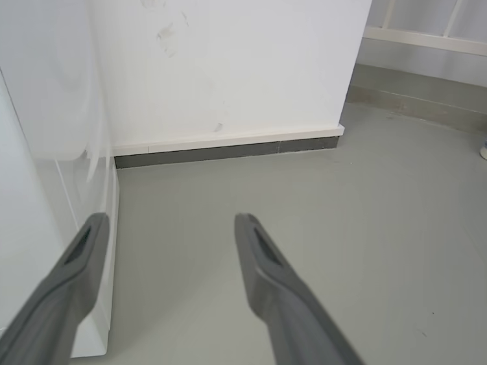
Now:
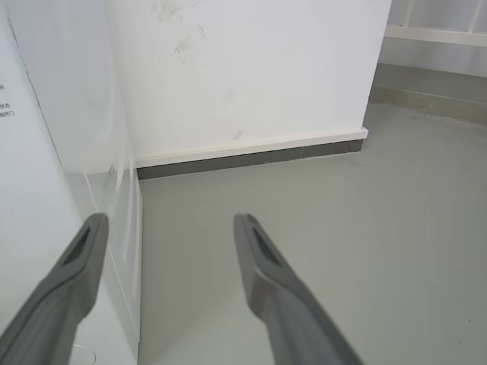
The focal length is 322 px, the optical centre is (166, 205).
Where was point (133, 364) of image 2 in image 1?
[102, 351]
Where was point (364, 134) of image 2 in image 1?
[340, 131]
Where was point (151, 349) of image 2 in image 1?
[122, 338]
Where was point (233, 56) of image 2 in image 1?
[215, 45]
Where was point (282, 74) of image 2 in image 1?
[263, 67]
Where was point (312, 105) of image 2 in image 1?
[291, 100]
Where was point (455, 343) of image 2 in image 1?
[419, 334]
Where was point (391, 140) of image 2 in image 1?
[367, 138]
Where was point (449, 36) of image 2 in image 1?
[426, 40]
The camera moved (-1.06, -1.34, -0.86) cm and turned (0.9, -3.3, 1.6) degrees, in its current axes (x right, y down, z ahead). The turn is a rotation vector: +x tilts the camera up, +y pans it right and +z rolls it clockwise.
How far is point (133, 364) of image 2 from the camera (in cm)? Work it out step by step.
Match in image 1: (102, 351)
Lens distortion: small
Corrected for the turn = (102, 351) rotated by (-0.9, 3.3, -1.6) degrees = (125, 357)
Disparity in x = 125 - 133 = -8 px, too small to triangulate
Depth: about 51.8 cm
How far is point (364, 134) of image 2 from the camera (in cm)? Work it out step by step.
Match in image 1: (340, 131)
Lens distortion: small
Corrected for the turn = (340, 131) rotated by (-0.9, 3.3, -1.6) degrees = (362, 129)
Disparity in y = 129 - 134 = -5 px, too small to triangulate
Depth: about 91.0 cm
